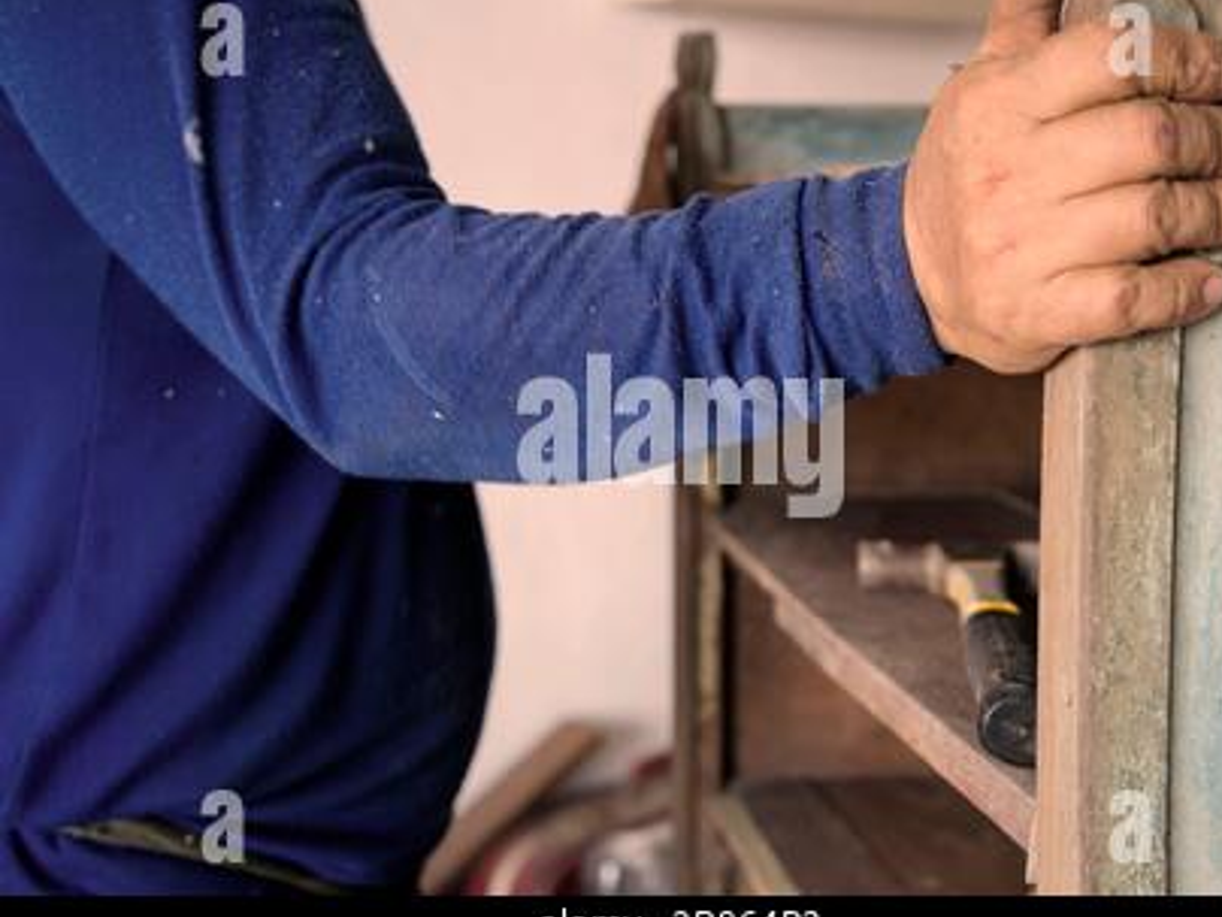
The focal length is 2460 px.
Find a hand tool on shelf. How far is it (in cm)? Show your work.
Position in the image: (978, 631)
Edge pixels: (921, 546), (1032, 764)
Span in pixels = √((1032 - 921)² + (764 - 546)²) = 245 px
Actual span ≈ 14.0 cm
Depth = focal length × actual span / span in pixels = 2460 × 14.0 / 245 = 140.6 cm
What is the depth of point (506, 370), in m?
1.08
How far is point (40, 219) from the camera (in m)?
1.28
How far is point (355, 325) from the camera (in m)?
1.09
